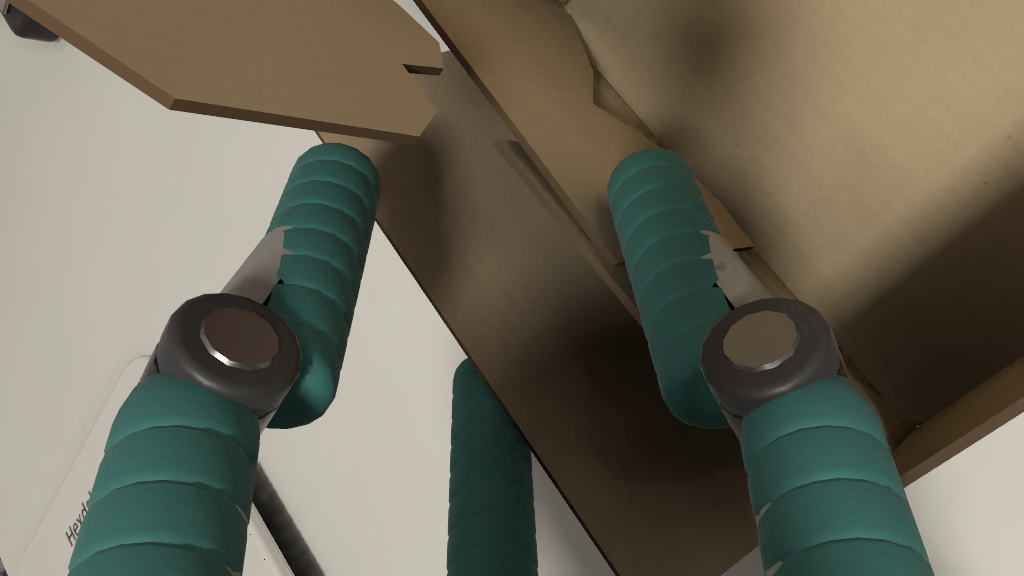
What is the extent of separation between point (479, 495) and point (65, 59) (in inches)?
12.09

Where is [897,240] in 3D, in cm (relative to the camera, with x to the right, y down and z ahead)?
(7.5, -0.9, 15.9)

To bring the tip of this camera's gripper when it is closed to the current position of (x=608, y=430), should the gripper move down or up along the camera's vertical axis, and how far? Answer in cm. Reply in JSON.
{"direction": "down", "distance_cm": 2.3}

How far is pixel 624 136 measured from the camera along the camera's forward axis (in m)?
0.162

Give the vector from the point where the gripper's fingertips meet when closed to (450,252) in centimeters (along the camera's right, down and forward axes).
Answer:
(-0.9, -0.8, 2.4)

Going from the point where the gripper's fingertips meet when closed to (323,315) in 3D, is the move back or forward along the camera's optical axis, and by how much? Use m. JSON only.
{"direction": "back", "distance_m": 0.035}

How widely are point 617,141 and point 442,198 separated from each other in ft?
0.117

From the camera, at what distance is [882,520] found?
0.228 ft

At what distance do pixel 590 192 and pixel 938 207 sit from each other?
7.1cm

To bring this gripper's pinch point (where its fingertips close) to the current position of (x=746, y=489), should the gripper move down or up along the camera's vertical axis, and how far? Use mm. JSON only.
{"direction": "down", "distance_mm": 34}

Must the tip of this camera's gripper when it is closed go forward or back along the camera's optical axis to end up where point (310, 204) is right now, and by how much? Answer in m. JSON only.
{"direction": "back", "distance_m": 0.020}

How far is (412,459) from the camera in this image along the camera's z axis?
241 millimetres

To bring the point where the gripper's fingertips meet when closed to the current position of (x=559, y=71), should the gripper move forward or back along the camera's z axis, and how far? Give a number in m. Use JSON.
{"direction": "forward", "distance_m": 0.032}

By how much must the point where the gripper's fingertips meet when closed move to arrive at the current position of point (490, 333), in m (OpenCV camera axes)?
(-0.001, 0.007, 0.017)

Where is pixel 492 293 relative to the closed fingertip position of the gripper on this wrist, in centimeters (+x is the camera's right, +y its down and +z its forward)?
(-0.1, 0.0, 2.2)

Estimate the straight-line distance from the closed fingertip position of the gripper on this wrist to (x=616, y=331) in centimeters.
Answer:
3.4

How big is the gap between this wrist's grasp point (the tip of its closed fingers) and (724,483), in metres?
0.053

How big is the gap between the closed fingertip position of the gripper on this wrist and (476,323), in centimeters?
1.8

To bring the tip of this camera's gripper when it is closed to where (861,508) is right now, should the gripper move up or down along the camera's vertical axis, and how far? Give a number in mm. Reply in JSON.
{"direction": "down", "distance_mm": 17}

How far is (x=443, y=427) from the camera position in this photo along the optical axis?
0.233 m
